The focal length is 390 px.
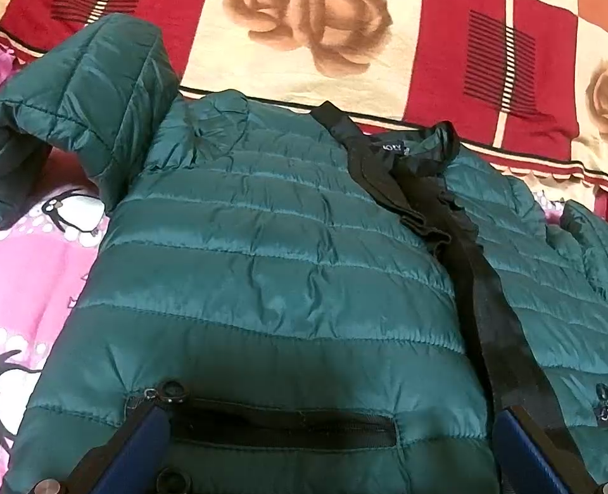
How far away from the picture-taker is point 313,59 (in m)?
0.43

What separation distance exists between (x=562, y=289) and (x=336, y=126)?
0.918 feet

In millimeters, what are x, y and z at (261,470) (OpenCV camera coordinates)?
(-17, 80, 125)

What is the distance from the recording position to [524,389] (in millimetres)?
178

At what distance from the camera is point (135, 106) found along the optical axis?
22.9 centimetres

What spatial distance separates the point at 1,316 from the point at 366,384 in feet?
0.63

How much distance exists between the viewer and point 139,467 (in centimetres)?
8.2

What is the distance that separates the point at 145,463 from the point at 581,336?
0.952ft

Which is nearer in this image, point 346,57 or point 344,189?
point 344,189

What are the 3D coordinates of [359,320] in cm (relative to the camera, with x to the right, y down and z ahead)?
(2.7, 3.6, 18.8)

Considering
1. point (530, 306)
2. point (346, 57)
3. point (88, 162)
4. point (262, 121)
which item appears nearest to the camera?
point (88, 162)

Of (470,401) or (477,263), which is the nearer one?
(470,401)

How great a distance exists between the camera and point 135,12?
0.39m

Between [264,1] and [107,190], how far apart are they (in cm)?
33.7

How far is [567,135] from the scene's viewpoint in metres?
0.47

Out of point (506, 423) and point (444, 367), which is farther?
point (444, 367)

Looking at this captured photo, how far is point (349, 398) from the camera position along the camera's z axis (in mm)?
156

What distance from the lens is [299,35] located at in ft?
1.40

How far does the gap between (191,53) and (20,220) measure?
11.64 inches

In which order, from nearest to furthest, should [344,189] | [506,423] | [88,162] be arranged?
1. [506,423]
2. [88,162]
3. [344,189]

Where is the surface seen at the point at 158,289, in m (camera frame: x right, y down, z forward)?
(-0.068, 0.018, 0.173)

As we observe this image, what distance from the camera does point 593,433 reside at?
166 millimetres

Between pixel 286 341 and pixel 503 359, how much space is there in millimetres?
123
